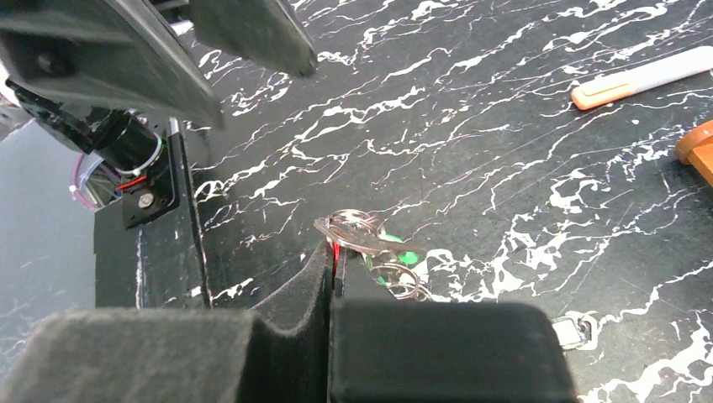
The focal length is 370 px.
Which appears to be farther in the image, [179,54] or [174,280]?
[174,280]

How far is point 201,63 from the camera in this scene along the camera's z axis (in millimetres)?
554

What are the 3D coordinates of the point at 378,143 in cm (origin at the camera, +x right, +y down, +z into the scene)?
(2.2, -6.3, 37.9)

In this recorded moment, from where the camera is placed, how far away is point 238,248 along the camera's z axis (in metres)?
0.362

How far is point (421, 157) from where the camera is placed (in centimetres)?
35.5

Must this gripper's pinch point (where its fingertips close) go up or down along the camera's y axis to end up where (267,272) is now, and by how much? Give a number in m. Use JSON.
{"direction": "down", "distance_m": 0.045}

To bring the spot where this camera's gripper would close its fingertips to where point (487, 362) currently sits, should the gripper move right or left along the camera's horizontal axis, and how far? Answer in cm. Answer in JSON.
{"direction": "right", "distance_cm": 1.9}

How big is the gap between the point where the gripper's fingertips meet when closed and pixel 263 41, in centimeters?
9.3

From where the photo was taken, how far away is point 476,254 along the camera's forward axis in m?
0.294

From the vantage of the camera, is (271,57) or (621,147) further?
(621,147)

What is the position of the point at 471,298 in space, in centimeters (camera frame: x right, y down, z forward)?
(8.7, 7.1, 27.8)

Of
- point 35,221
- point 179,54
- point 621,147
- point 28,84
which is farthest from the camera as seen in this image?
point 35,221

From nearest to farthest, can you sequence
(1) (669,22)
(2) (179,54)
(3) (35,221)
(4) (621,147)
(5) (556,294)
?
(2) (179,54) → (5) (556,294) → (4) (621,147) → (1) (669,22) → (3) (35,221)

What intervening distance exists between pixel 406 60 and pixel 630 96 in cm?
22.8

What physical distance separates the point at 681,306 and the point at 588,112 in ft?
0.583

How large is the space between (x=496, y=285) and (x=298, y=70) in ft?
0.710

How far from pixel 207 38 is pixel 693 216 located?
34.1 cm

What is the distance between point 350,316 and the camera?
33 mm

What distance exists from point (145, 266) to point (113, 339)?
41.2cm

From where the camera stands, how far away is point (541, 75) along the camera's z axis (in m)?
0.365

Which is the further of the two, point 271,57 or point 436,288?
point 436,288

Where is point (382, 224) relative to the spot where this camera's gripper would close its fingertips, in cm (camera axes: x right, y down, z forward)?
(3.0, 0.0, 18.1)

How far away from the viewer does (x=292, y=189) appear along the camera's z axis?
381 mm

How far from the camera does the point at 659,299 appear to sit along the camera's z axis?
0.800 ft

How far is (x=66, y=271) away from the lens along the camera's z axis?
413mm

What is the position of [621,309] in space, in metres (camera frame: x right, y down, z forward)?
(0.181, 0.072, 0.247)

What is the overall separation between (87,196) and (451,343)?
1.862ft
